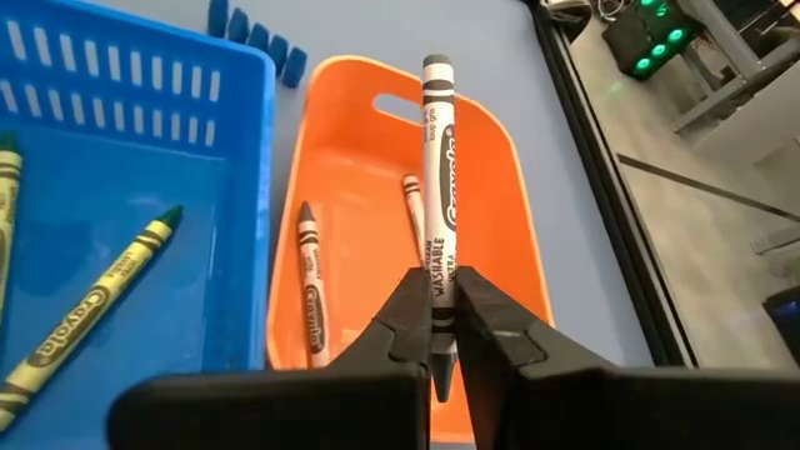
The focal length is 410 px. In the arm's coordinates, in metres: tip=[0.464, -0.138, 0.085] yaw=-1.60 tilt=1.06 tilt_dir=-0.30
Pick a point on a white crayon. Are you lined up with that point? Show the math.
White crayon: pixel (315, 310)
Going straight down, the gripper lands at: (339, 375)
Error right in the image ≈ -0.016 m
Error up in the image ≈ 0.023 m
Image right, in the arm's axes = (cos(yaw), sin(yaw)) = (cos(-1.60), sin(-1.60)) = (-0.029, -1.000)
Image up, in the arm's axes = (-sin(yaw), cos(yaw)) = (1.000, -0.029)
Move = error right · image right + error up · image up = -0.016 · (-0.029, -1.000) + 0.023 · (1.000, -0.029) = (0.023, 0.015) m
New position = tip + move = (0.464, -0.138) + (0.023, 0.015) = (0.487, -0.123) m
Length of the move = √(0.023² + 0.015²) = 0.027 m
Lined up (within 0.02 m)? 0.027 ≥ 0.02, so no
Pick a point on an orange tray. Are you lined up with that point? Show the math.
Orange tray: pixel (359, 144)
Going straight down, the gripper lands at: (339, 375)
Error right in the image ≈ -0.006 m (measured parallel to the ground, though from here the point appears right of the landing spot)
Error up in the image ≈ 0.118 m
Image right, in the arm's axes = (cos(yaw), sin(yaw)) = (cos(-1.60), sin(-1.60)) = (-0.029, -1.000)
Image up, in the arm's axes = (-sin(yaw), cos(yaw)) = (1.000, -0.029)
Move = error right · image right + error up · image up = -0.006 · (-0.029, -1.000) + 0.118 · (1.000, -0.029) = (0.118, 0.003) m
New position = tip + move = (0.464, -0.138) + (0.118, 0.003) = (0.582, -0.135) m
Length of the move = √(0.118² + 0.003²) = 0.118 m
Lined up (within 0.02 m)? 0.118 ≥ 0.02, so no
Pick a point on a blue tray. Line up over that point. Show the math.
Blue tray: pixel (138, 98)
Going straight down, the gripper lands at: (339, 375)
Error right in the image ≈ -0.105 m
Error up in the image ≈ 0.088 m
Image right, in the arm's axes = (cos(yaw), sin(yaw)) = (cos(-1.60), sin(-1.60)) = (-0.029, -1.000)
Image up, in the arm's axes = (-sin(yaw), cos(yaw)) = (1.000, -0.029)
Move = error right · image right + error up · image up = -0.105 · (-0.029, -1.000) + 0.088 · (1.000, -0.029) = (0.091, 0.102) m
New position = tip + move = (0.464, -0.138) + (0.091, 0.102) = (0.555, -0.036) m
Length of the move = √(0.091² + 0.102²) = 0.137 m
Lined up to begin with (within 0.02 m)? 0.137 ≥ 0.02, so no
